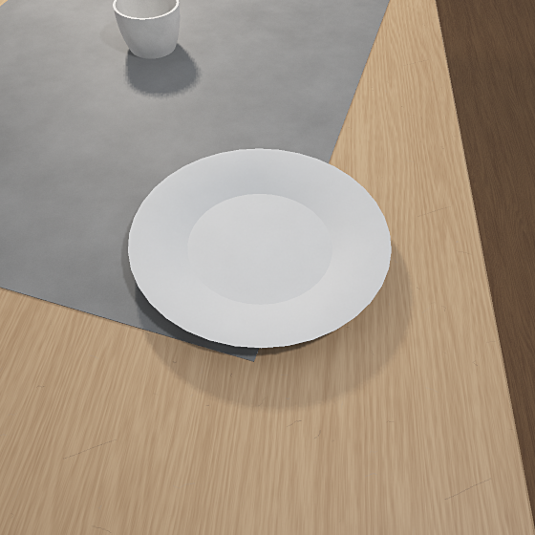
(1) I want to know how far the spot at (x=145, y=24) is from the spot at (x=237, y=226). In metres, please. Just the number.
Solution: 0.255
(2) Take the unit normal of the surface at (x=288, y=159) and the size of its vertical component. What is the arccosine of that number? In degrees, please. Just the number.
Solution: 15
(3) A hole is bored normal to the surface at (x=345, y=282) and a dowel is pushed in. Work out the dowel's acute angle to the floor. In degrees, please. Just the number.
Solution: 74
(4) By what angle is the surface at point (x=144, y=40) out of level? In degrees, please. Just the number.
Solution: 80
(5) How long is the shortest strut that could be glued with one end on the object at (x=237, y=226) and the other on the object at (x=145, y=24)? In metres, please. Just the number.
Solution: 0.179
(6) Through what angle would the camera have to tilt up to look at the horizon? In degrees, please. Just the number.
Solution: 52
